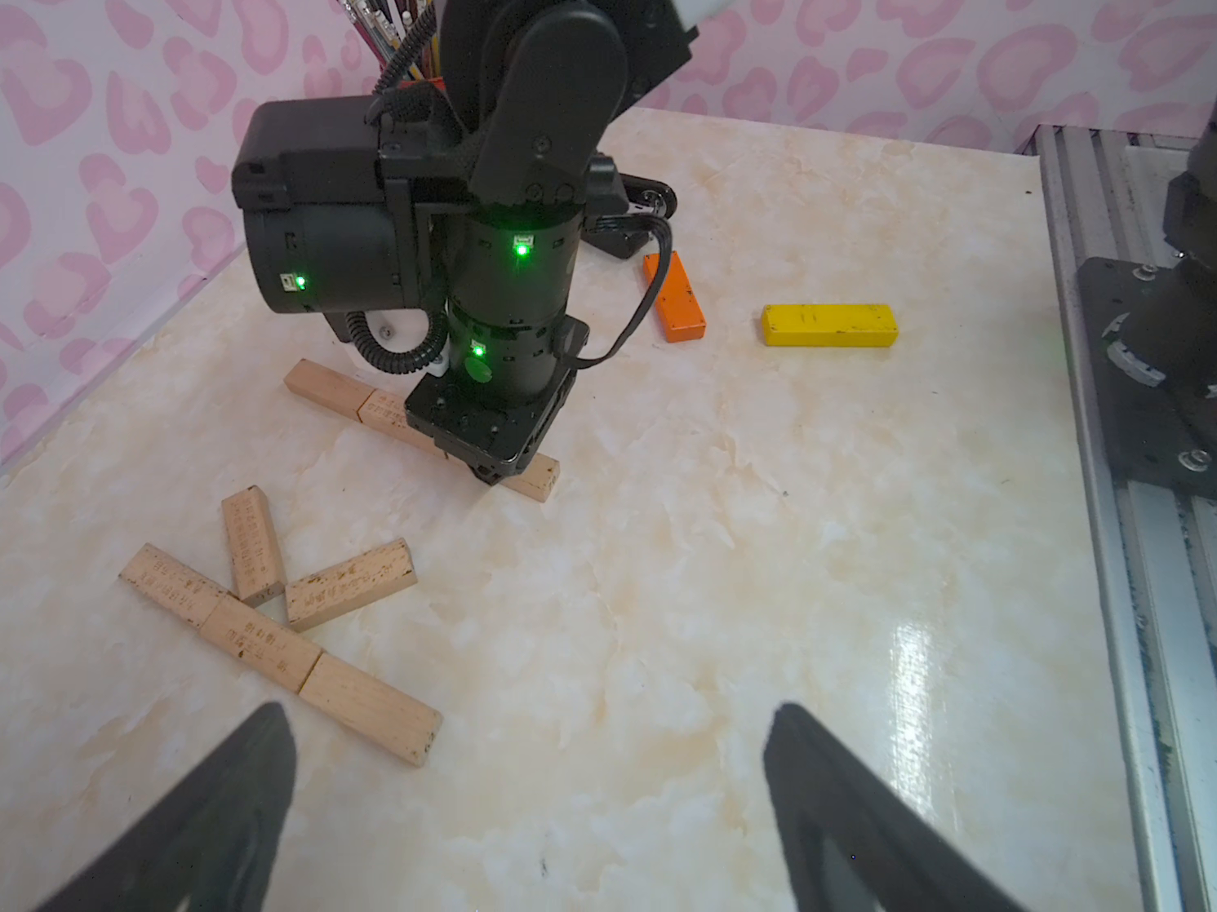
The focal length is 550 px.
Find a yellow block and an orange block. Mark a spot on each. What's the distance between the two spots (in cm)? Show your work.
Yellow block: pixel (798, 325), depth: about 40.8 cm
Orange block: pixel (678, 308), depth: about 42.9 cm
Difference in the image plane: about 8.5 cm
Depth difference = 42.9 - 40.8 = 2.1 cm
Distance = sqrt(difference in the image plane^2 + depth difference^2) = sqrt(8.5^2 + 2.1^2) = 8.8 cm
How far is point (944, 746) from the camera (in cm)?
26.8
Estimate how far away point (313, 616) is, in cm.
32.1
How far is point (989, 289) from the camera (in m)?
0.433
